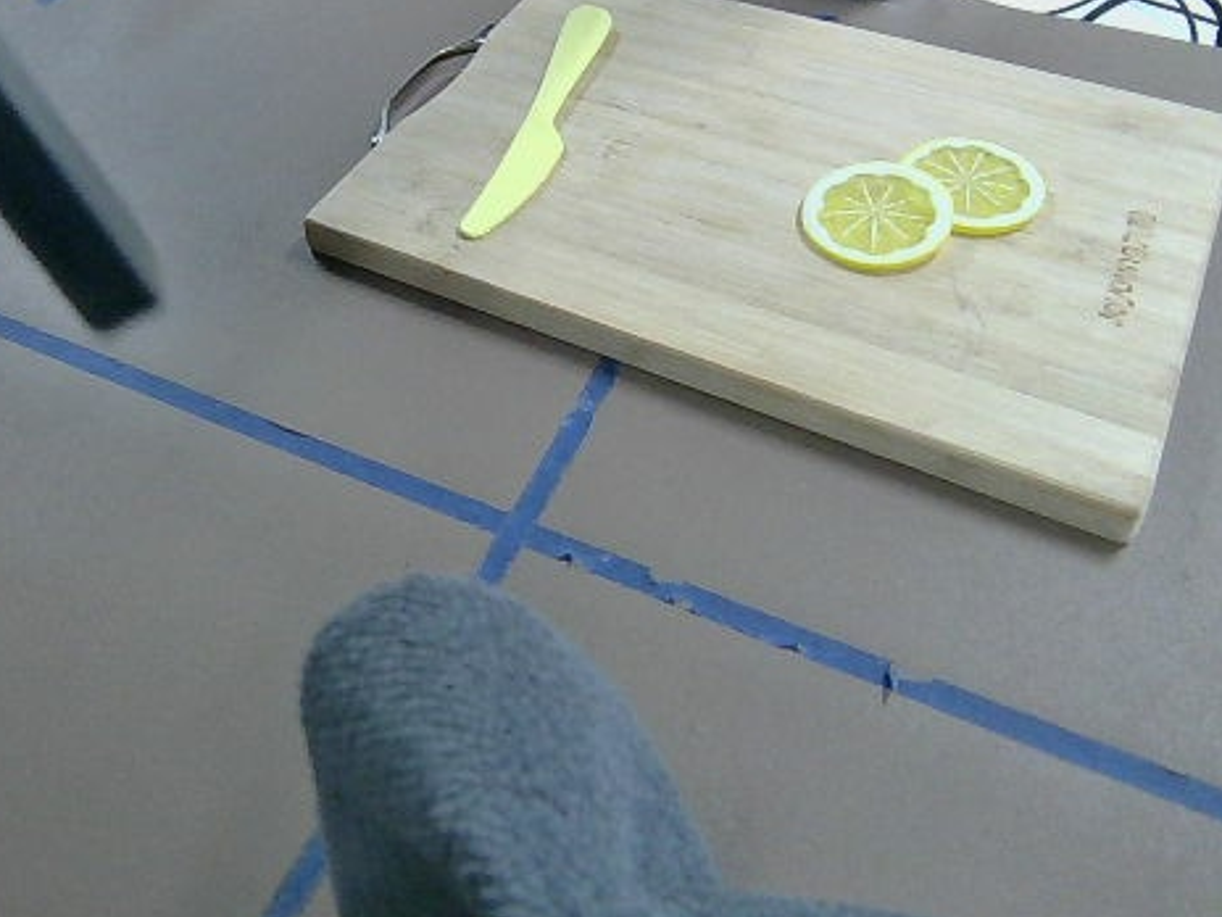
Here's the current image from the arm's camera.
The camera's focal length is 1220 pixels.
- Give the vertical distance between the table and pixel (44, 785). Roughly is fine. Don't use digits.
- zero millimetres
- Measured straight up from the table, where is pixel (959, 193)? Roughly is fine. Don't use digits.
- fifteen millimetres
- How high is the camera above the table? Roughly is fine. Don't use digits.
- three hundred thirty-seven millimetres
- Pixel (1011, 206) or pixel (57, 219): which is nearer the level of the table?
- pixel (1011, 206)
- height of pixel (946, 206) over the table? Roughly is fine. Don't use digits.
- twenty-one millimetres
